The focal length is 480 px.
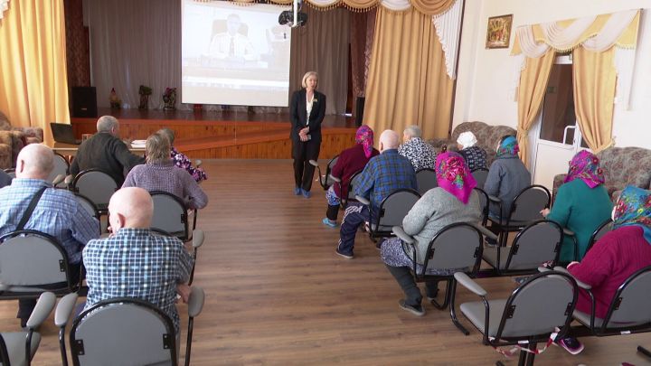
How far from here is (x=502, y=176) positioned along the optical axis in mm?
4234

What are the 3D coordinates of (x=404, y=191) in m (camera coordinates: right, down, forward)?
(0.61, 0.06, 3.69)

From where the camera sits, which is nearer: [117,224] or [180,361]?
[117,224]

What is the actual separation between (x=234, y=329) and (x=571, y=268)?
6.64 ft

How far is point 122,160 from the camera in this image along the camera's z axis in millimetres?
4090

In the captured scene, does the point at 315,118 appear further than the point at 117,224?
Yes

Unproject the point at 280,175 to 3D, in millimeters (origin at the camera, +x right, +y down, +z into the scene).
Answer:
(-708, -114, 7559)

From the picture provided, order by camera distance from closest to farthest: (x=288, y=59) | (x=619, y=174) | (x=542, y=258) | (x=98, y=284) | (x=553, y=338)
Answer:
(x=98, y=284) < (x=553, y=338) < (x=542, y=258) < (x=619, y=174) < (x=288, y=59)

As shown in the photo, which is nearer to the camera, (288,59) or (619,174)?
(619,174)

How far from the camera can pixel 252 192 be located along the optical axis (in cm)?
645

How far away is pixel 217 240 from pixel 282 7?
5.41 metres

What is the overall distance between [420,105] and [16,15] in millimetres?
6707

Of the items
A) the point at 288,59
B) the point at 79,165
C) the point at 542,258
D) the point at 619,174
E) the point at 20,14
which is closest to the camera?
the point at 542,258

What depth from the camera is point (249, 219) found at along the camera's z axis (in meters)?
5.36

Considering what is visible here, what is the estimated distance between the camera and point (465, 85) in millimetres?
8734

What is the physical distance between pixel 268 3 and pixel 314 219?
489cm

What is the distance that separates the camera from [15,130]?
6.81 m

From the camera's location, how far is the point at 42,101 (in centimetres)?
728

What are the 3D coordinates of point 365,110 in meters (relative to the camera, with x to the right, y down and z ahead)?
(0.75, -1.35, 8.89)

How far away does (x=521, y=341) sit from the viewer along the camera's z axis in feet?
7.70

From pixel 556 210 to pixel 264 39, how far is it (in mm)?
6648

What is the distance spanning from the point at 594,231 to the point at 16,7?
25.7 feet

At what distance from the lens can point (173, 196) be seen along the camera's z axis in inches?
128
